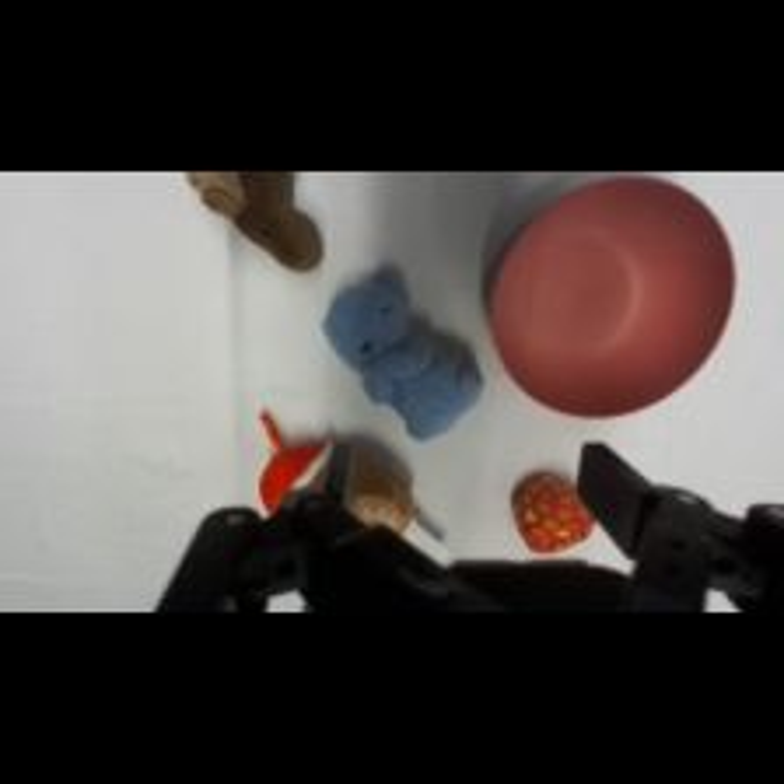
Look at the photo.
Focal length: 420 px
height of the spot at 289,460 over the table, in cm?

4.4 cm

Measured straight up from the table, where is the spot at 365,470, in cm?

5.2 cm

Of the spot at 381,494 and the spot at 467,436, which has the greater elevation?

the spot at 381,494

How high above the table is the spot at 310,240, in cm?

4.8 cm

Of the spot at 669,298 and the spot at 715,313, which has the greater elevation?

the spot at 715,313

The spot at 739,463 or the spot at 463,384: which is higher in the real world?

the spot at 463,384

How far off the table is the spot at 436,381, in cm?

5.4 cm

